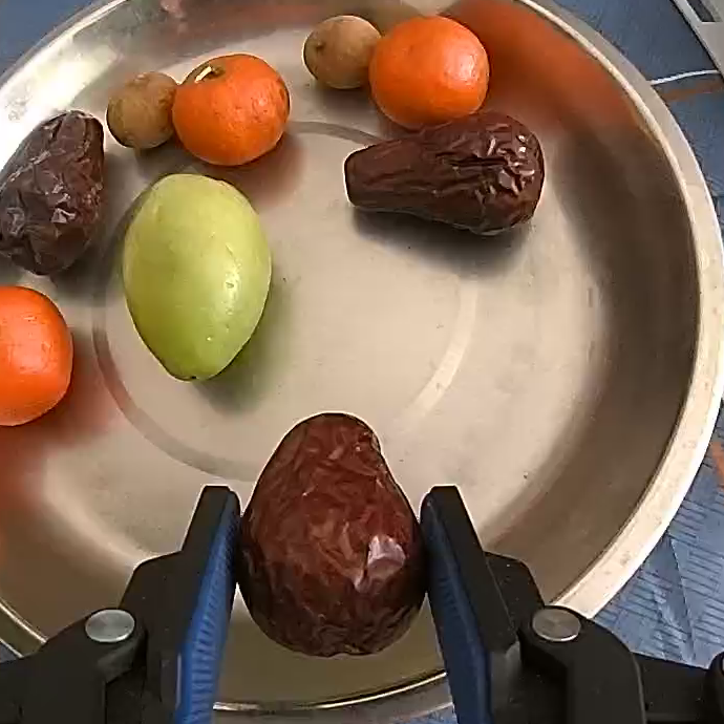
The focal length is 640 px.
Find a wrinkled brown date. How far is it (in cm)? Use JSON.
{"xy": [328, 563], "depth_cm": 9.9}
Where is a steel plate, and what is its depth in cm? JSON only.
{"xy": [545, 369], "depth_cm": 16.3}
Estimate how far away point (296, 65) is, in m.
0.21
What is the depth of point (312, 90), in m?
0.20
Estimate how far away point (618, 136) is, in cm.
15.9
